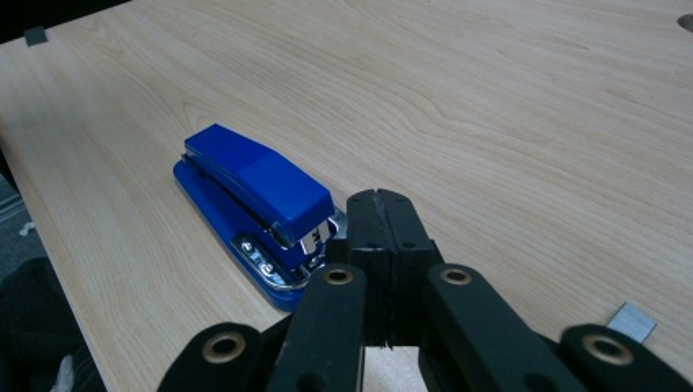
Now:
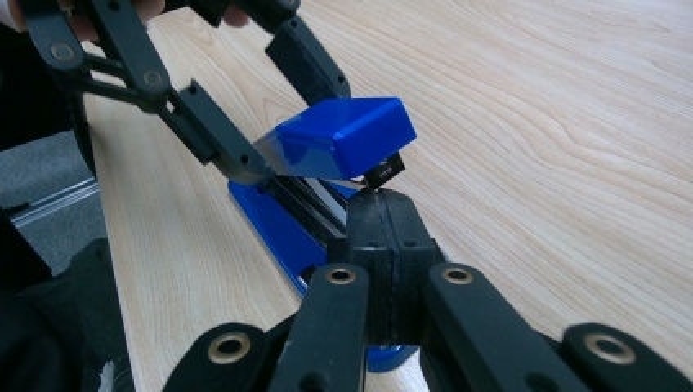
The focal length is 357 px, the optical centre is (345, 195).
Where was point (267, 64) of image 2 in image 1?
[182, 70]
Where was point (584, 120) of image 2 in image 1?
[450, 99]
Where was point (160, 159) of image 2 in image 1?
[85, 165]
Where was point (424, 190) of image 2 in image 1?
[328, 165]
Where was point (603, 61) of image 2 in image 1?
[465, 51]
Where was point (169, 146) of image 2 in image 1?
[92, 153]
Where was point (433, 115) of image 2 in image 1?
[334, 104]
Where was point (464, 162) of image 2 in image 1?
[360, 140]
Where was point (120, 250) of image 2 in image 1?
[57, 250]
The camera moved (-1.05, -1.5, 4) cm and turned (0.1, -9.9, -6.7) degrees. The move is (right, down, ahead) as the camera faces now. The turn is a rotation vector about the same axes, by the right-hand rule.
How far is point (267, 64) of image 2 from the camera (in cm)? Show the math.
Same point in image 1: (182, 70)
Lens distortion: small
With the camera's turn undone = (182, 70) rotated by (-0.1, 9.9, 6.7) degrees = (266, 64)
Shift in x = 266 − 267 = -1 px, too small to triangulate
Depth ≈ 31.5 cm
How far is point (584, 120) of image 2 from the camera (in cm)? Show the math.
Same point in image 1: (450, 99)
Lens distortion: small
With the camera's turn undone = (450, 99) rotated by (-0.1, 9.9, 6.7) degrees = (533, 110)
Shift in x = 533 − 584 = -51 px
Pixels from centre = 533 − 345 = 188 px
Depth = (focal length × move right − pixels from centre × move ahead) ÷ shift = (357 × (-1.05) − 188 × 4) ÷ (-51) = (-374.85 − 752) ÷ (-51) = -1126.85 ÷ (-51) = 22.1 cm
